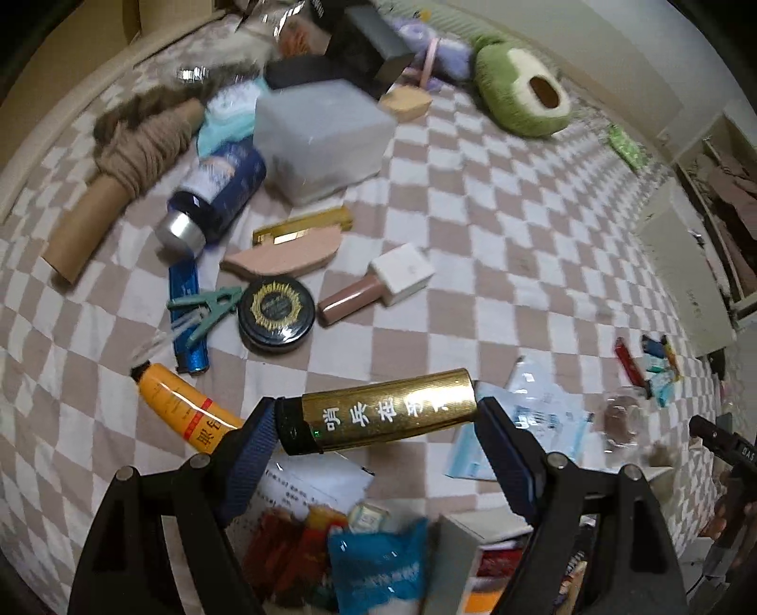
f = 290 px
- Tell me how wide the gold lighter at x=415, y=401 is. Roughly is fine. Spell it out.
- two centimetres
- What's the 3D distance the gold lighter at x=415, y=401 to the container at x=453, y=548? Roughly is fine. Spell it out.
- ten centimetres
